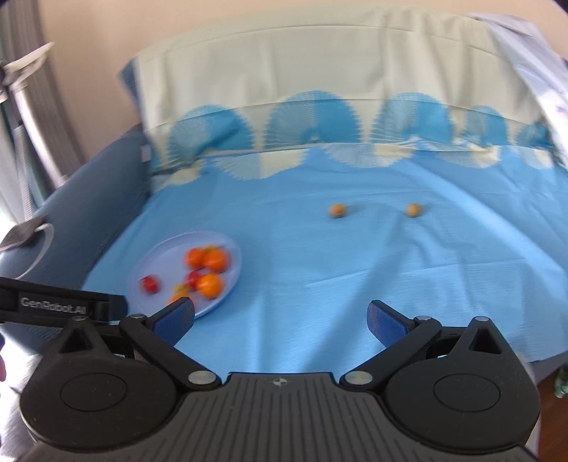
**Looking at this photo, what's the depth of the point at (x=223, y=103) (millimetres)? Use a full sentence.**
The point at (x=223, y=103) sits 635 millimetres from the camera.

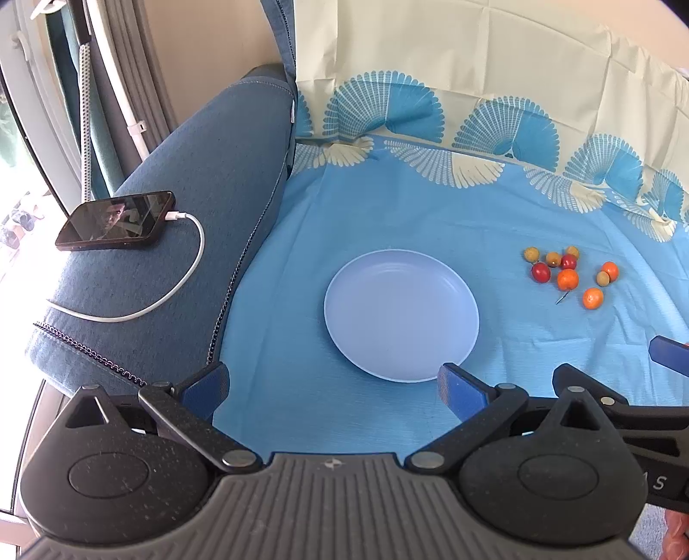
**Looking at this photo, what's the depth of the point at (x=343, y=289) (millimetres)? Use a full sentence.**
The point at (x=343, y=289) sits 414 millimetres from the camera.

